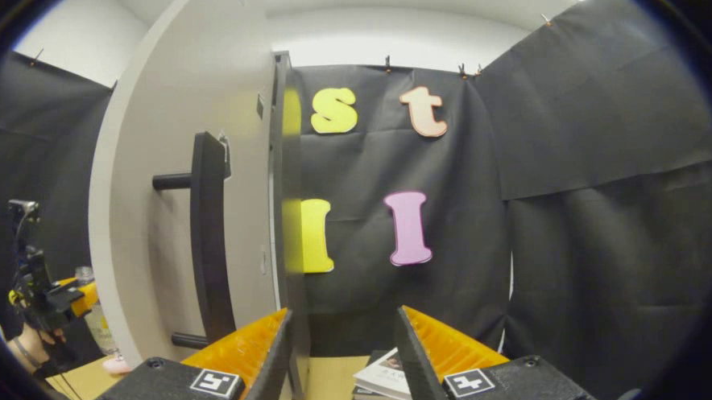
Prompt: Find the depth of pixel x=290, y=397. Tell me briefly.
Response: Maybe 13.6 inches.

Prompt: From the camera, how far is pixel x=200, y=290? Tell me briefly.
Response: Around 3.5 inches.

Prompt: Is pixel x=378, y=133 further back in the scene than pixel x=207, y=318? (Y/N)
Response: Y

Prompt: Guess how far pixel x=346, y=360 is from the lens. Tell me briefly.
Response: The camera is 30.6 inches from pixel x=346, y=360.

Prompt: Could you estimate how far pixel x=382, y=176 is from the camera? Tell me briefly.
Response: That's 35.3 inches.

